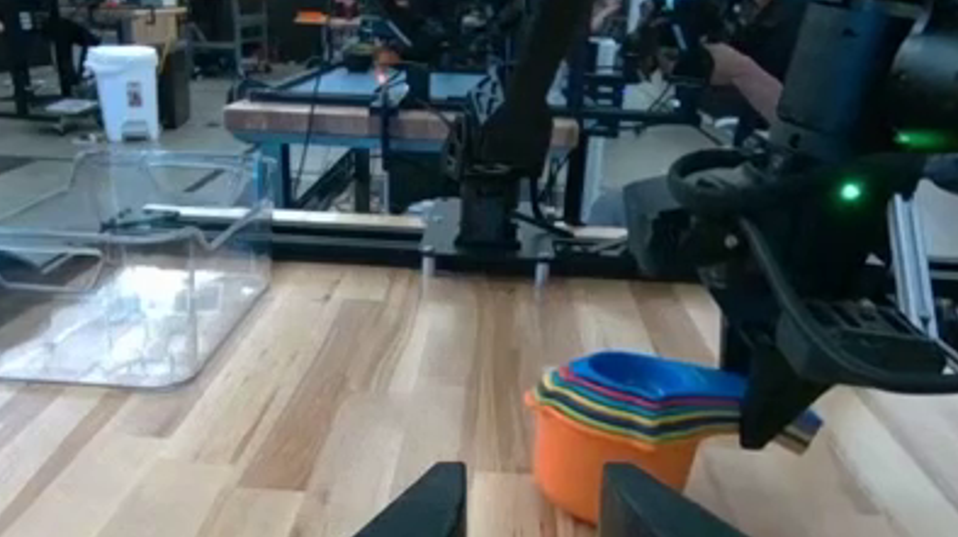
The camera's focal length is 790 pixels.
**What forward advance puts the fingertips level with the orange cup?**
9.9 in from the fingertips.

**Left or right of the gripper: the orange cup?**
It's right for the orange cup.

